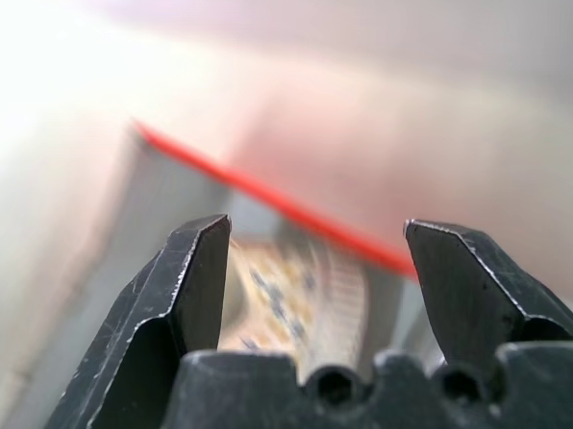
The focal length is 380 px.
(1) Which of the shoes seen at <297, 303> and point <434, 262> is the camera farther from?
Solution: shoes seen at <297, 303>
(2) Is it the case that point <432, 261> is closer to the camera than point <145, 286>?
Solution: nope
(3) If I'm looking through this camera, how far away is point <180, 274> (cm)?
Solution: 6.6
